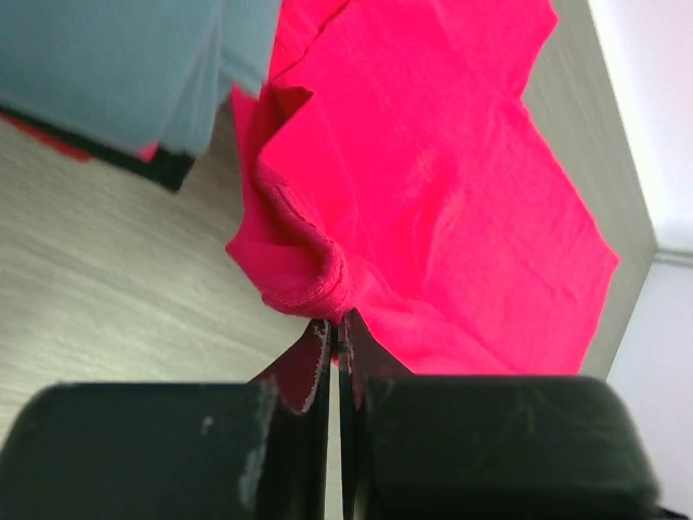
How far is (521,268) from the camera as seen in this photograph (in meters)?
0.440

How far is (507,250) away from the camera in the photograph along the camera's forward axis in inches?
16.39

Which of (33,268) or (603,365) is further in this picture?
(603,365)

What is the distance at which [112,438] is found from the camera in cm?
3.1

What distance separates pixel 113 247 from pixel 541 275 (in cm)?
42.3

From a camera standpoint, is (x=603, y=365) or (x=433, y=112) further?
(x=603, y=365)

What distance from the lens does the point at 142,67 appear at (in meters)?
0.096

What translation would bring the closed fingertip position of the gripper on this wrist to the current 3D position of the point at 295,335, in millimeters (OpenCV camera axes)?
(-32, 31, 137)

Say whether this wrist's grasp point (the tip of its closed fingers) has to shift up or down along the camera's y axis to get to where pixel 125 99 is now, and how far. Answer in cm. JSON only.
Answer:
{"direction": "up", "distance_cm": 5.6}

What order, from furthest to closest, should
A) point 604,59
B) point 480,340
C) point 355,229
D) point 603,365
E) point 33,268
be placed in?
point 603,365 → point 604,59 → point 480,340 → point 355,229 → point 33,268

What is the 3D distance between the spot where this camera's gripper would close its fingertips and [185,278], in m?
0.118

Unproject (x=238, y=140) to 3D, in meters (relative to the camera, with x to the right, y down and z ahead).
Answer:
(-0.057, -0.064, 0.223)

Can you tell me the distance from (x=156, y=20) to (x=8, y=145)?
0.126 m

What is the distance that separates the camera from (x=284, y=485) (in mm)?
44

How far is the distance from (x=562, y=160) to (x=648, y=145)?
0.720ft

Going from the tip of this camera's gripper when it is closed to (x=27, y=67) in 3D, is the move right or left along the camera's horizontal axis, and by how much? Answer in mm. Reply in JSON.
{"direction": "left", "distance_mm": 63}

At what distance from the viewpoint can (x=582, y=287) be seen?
54.5cm

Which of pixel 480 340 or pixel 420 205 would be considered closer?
pixel 420 205

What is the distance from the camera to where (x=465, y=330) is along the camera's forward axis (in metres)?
0.387

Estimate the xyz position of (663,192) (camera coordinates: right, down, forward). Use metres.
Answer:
(0.504, -0.112, 0.670)

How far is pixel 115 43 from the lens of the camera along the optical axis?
9.1 centimetres

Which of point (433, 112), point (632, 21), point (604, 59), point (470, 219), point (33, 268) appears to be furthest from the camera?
point (604, 59)

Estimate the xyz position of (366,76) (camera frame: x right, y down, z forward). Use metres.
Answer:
(0.012, -0.122, 0.278)

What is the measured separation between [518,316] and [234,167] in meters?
0.341

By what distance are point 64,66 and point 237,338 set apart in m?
0.191

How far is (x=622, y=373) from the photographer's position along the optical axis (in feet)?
2.588

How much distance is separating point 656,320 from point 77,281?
93.9 centimetres
